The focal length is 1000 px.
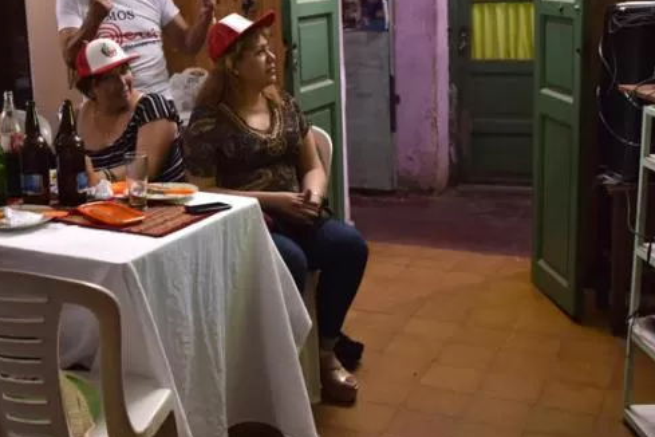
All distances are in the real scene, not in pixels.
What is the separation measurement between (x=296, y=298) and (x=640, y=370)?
4.47 feet

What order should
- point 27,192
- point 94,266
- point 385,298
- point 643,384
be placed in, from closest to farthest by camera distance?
point 94,266 → point 27,192 → point 643,384 → point 385,298

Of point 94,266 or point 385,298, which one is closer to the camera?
point 94,266

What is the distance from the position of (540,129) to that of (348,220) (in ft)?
4.48

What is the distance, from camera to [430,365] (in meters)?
3.63

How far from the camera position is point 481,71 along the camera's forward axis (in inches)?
245

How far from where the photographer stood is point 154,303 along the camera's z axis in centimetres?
238

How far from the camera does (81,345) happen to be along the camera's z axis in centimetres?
246

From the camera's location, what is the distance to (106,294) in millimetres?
2013

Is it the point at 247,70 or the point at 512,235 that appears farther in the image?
the point at 512,235

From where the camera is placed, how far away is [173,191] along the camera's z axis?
2.82m

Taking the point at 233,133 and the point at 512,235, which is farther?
the point at 512,235

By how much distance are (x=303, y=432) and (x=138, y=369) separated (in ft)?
2.16

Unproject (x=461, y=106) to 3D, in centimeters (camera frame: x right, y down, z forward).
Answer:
(82, -70, 631)

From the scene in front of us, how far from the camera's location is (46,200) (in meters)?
2.79

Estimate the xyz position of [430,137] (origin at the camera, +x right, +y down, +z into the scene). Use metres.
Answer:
(0.62, -0.50, 6.19)

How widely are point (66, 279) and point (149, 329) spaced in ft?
1.00

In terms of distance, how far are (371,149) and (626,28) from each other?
255cm

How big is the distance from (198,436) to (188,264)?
0.47 meters

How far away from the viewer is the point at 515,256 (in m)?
4.87

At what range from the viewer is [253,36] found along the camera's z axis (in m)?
3.12

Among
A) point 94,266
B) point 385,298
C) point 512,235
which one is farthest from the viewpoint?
point 512,235

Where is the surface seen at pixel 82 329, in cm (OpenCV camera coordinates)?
(-61, 28, 246)
